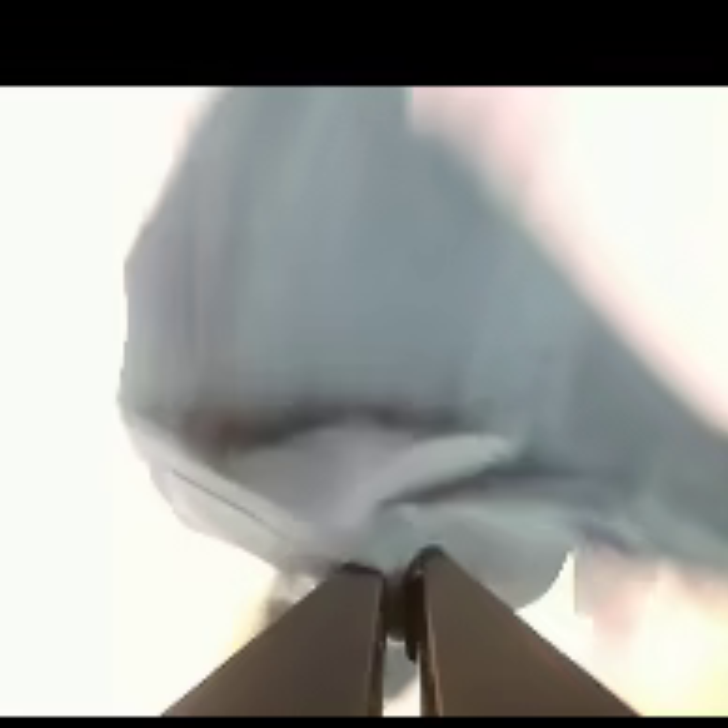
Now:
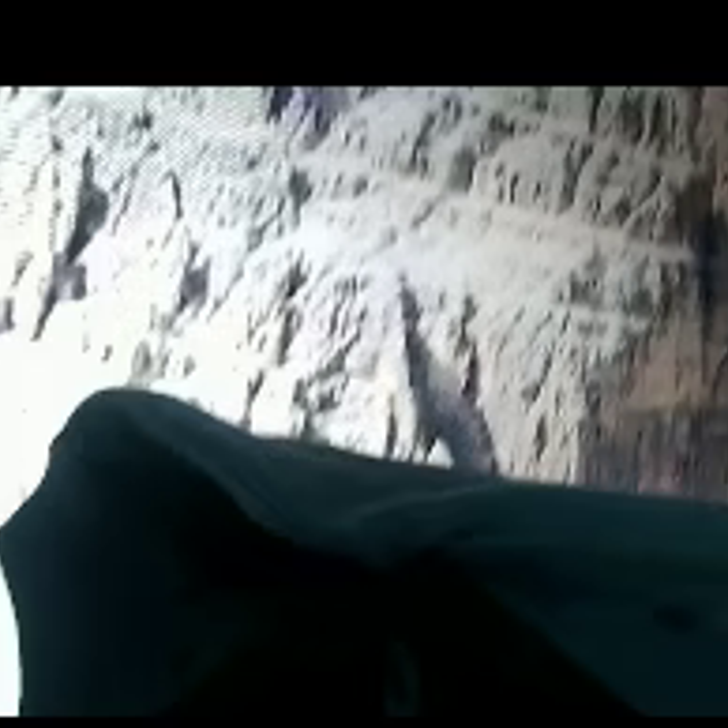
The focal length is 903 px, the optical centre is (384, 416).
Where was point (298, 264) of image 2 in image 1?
out of view
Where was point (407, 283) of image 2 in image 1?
out of view
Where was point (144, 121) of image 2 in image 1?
out of view
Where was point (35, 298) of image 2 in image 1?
out of view
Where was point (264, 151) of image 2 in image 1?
out of view
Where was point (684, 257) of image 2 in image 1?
out of view
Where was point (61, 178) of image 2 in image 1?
out of view
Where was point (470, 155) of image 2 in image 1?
out of view
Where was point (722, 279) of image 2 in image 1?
out of view
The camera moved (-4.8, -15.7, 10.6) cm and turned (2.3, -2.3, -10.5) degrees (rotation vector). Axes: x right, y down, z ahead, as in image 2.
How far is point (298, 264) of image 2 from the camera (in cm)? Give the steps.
Match in image 1: out of view, so can't triangulate
Depth ≈ 31.7 cm
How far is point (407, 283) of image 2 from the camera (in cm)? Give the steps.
Match in image 1: out of view, so can't triangulate
Depth ≈ 34.0 cm
